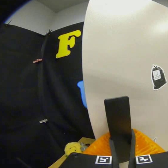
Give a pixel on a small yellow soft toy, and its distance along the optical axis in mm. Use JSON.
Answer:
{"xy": [73, 147], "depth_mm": 566}

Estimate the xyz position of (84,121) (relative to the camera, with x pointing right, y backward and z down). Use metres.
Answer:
(-0.023, -0.870, 0.399)

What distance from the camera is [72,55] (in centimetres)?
88.2

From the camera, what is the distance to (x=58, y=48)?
946 millimetres

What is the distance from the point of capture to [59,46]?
0.94 metres

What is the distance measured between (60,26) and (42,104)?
1.00 m

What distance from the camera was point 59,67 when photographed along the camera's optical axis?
939mm

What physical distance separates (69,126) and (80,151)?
399mm

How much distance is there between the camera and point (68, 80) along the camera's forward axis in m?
0.91

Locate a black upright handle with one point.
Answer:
(118, 118)

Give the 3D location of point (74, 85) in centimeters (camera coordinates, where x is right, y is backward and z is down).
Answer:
(-8.6, -88.1, 1.0)

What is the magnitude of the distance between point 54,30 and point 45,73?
583 mm

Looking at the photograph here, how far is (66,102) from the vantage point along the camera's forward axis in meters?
0.93

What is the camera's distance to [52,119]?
1.00 m

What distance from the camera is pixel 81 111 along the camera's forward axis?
34.32 inches

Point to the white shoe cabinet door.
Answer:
[136, 67]

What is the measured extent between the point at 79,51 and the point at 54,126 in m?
0.91
